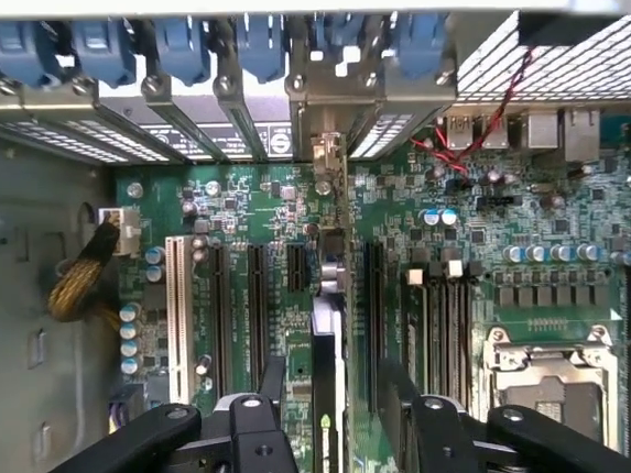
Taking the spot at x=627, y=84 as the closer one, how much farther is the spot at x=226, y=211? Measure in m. 0.049m
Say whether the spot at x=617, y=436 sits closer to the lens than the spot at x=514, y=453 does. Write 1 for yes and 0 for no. 0
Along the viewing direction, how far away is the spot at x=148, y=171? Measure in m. 0.225m
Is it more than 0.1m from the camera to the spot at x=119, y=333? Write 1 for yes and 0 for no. 1
